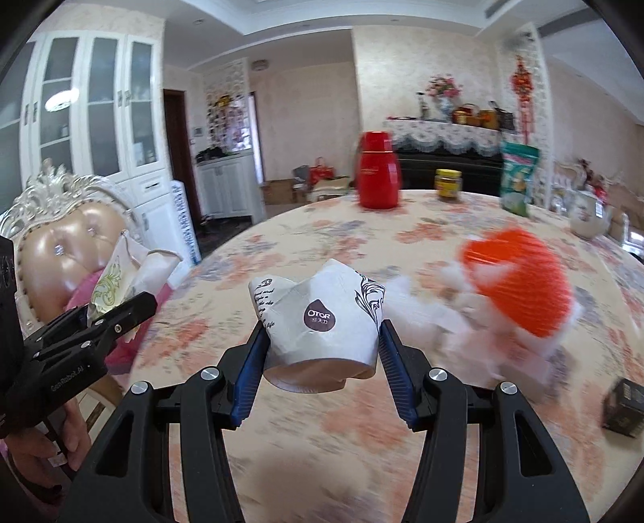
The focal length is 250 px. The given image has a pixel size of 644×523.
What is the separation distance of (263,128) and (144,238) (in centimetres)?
395.1

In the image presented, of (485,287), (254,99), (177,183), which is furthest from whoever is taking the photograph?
(254,99)

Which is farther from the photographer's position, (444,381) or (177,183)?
(177,183)

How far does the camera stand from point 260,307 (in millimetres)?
104

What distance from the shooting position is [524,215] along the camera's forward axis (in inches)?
23.90

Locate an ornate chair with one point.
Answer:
(69, 250)

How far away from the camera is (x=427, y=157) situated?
212.0cm

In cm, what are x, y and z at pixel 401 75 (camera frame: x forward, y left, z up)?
(206.0, -85.1, 211.1)

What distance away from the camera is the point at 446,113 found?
201.9 cm

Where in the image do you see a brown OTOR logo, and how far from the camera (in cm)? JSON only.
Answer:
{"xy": [322, 318], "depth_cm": 9.5}

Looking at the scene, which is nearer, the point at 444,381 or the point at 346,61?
the point at 444,381

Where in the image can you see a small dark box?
(626, 406)

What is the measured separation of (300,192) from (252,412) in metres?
4.04

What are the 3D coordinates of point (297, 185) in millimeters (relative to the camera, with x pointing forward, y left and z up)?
(3963, 452, 1341)

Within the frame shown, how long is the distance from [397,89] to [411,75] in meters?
0.27

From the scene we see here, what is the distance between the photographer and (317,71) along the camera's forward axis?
3158mm

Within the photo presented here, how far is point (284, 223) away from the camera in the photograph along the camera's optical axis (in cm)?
65.5

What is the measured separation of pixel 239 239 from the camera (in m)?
0.57

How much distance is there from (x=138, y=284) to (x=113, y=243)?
54.1cm

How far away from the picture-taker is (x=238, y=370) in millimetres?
77
